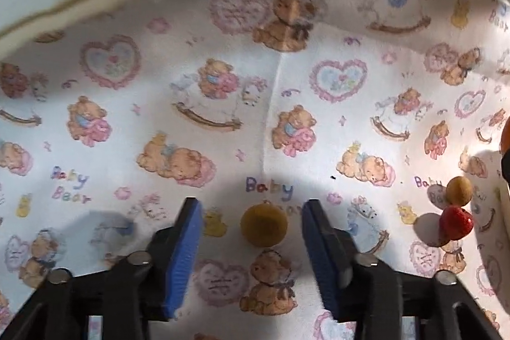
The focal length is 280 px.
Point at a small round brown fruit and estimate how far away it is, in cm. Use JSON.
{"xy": [264, 224], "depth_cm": 13.7}
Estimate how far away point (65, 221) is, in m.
0.13
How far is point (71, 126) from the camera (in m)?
0.15
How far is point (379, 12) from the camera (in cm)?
12.4
